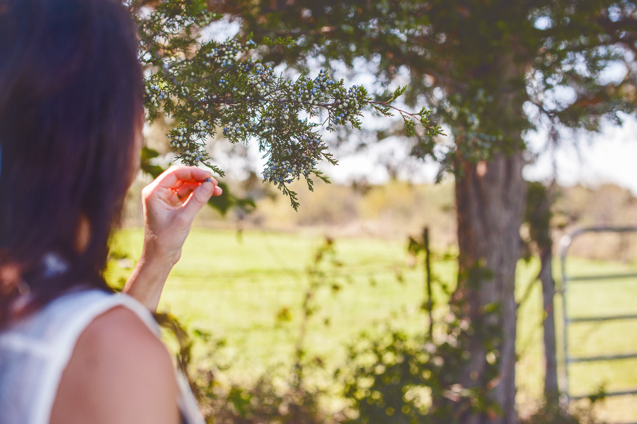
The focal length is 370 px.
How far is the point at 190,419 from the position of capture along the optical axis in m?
0.60

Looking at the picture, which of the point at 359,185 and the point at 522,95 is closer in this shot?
the point at 522,95

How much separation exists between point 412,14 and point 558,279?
3.21m

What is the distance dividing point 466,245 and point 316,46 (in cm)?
189

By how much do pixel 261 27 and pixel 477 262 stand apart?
191 cm

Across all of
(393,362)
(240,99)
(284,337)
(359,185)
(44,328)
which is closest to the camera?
(44,328)

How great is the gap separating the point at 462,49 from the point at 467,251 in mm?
1433

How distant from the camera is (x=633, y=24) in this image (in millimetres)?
2137

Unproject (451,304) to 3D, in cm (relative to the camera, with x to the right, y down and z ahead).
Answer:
(90, 62, 252)

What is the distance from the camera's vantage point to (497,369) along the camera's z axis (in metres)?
2.56

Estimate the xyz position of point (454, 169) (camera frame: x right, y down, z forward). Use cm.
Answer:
(62, -19, 169)

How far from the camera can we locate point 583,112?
6.71ft

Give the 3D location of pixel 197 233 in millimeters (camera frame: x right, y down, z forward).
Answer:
(-2597, 457, 8016)

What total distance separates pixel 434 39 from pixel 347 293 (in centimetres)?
836

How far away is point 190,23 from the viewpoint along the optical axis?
1.08 metres

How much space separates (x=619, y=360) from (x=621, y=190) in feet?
19.2

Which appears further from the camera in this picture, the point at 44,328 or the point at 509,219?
the point at 509,219

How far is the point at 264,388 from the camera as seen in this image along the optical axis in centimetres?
282

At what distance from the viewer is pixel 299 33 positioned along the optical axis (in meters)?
1.70

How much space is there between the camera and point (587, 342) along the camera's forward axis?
22.9 feet

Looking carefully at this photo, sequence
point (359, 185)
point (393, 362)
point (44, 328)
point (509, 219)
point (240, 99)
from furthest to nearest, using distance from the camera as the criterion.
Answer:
point (359, 185), point (509, 219), point (393, 362), point (240, 99), point (44, 328)

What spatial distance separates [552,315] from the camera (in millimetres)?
3633

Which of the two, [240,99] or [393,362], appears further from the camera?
[393,362]
